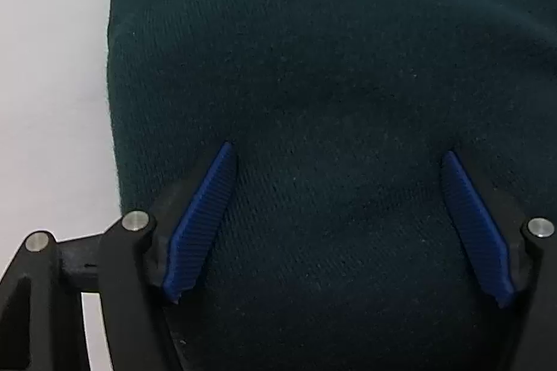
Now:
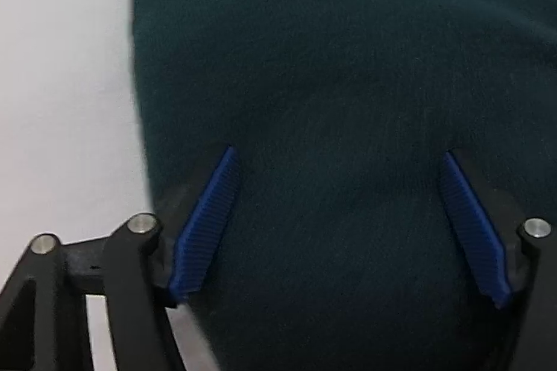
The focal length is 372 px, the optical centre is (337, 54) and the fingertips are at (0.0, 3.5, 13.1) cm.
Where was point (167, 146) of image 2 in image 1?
[155, 148]
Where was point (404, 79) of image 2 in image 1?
[403, 82]
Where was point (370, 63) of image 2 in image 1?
[364, 65]
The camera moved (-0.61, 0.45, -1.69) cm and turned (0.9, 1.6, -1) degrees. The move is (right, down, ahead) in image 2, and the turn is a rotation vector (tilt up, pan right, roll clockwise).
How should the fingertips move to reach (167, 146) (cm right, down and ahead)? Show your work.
Same point in image 1: (155, 148)
Lens distortion: too large to triangulate
Depth ≈ 14.3 cm
Right of the camera ≈ -7.2 cm
Down from the camera ≈ 3.9 cm
Offset = (right, down, depth) - fingertips = (-7.2, 3.9, 14.3) - (0.0, 3.5, 13.1) = (-7.2, 0.4, 1.2) cm
Is that point where the fingertips would close? no
